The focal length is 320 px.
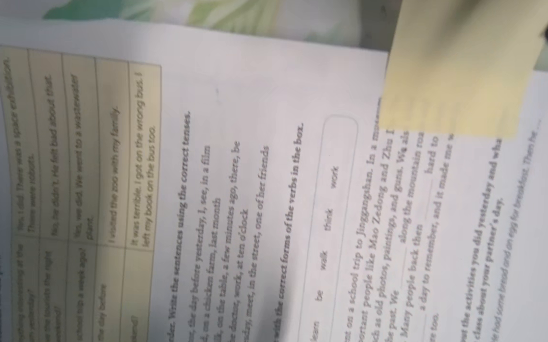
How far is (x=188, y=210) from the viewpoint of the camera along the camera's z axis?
0.129 m

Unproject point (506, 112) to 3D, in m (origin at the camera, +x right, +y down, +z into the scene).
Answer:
(0.090, -0.021, 0.122)

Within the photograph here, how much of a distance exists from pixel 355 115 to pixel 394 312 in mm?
77

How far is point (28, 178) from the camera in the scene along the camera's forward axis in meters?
0.130

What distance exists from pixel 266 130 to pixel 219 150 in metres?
0.020

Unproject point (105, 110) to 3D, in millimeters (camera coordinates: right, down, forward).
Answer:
(-64, -22, 125)

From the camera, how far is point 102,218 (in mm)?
130

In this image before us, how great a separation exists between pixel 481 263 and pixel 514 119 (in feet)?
0.180

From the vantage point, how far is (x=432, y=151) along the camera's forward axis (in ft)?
0.405

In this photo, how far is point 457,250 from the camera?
0.420ft

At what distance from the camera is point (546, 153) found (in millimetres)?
124

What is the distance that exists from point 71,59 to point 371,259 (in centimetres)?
13.8

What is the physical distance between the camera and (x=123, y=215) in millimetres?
130

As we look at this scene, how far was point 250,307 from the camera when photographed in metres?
0.132
